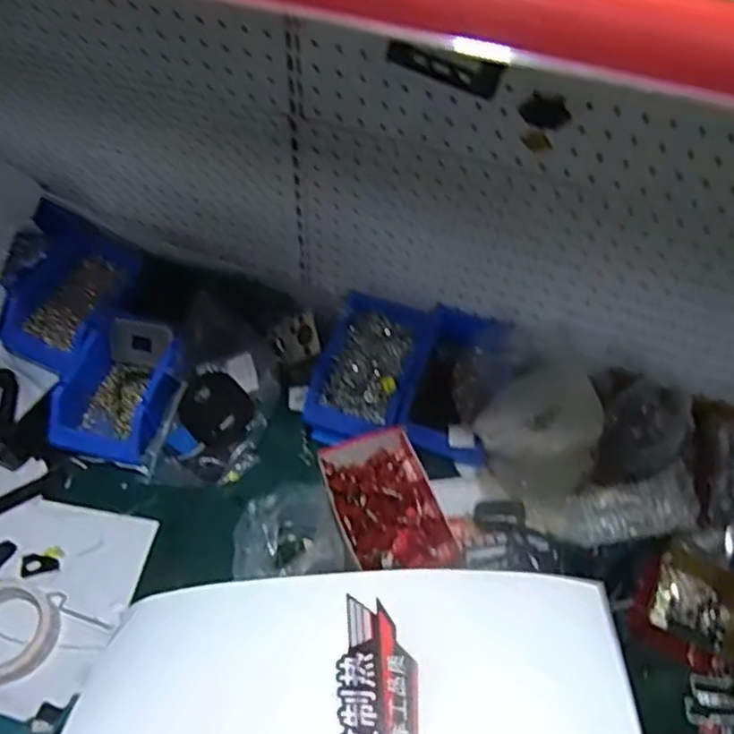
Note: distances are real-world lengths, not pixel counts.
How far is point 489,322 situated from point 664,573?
0.366 m

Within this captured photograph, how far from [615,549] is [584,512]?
0.176 feet

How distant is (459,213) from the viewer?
773mm

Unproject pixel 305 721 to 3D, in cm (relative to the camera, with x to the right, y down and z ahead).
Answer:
(-4.7, 27.0, 51.8)

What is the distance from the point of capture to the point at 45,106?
34.72 inches

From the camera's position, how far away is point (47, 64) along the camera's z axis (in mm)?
822

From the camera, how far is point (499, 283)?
838mm

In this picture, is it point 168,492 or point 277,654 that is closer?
point 277,654

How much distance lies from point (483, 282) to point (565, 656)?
48.0 centimetres

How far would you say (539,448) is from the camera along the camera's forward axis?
66.4cm

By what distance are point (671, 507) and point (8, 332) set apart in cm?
84.8

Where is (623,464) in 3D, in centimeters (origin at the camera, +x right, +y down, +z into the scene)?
(31.7, 12.0, 84.4)

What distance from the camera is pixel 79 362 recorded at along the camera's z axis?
826 mm

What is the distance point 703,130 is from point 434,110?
24.6 centimetres

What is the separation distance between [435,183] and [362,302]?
0.225 metres

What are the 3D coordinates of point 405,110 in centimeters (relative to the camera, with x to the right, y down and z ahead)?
(3.9, -26.1, 69.3)

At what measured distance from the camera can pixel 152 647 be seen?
51.5 cm

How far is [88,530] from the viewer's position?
0.790 metres

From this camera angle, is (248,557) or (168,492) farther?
(168,492)

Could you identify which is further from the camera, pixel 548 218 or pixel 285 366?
pixel 285 366

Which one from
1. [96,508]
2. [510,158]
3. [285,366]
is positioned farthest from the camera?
[285,366]

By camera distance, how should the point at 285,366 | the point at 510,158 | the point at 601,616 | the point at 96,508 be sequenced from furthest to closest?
1. the point at 285,366
2. the point at 96,508
3. the point at 510,158
4. the point at 601,616

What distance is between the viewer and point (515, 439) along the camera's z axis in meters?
0.663
